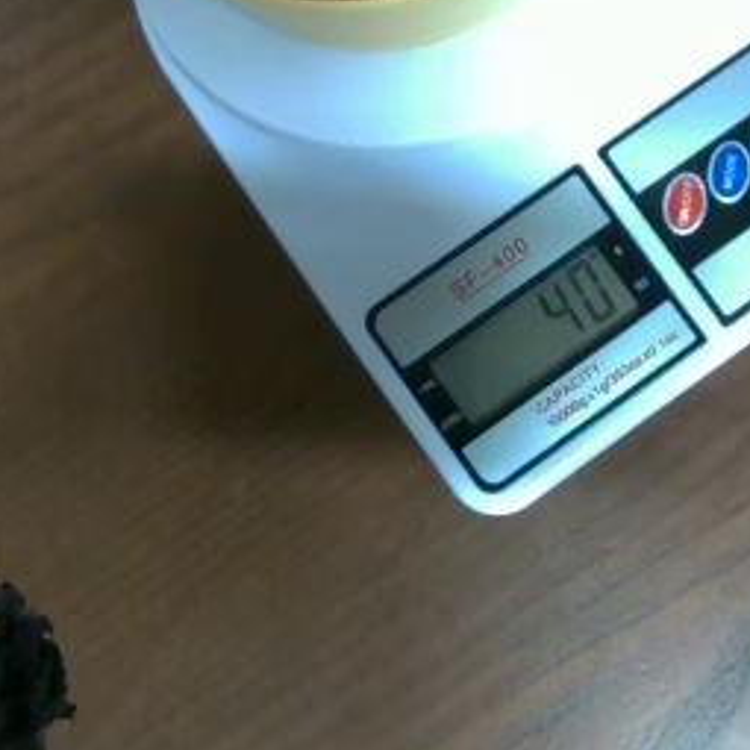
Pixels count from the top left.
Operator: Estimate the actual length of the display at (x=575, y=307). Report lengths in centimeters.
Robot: About 5.1 centimeters.
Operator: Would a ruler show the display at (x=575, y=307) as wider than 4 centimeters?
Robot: Nope.
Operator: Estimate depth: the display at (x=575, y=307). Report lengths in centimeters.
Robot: About 24.0 centimeters.
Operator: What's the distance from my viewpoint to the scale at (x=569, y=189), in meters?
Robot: About 0.243 meters.
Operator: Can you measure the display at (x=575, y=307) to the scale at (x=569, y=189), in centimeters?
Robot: About 3.0 centimeters.
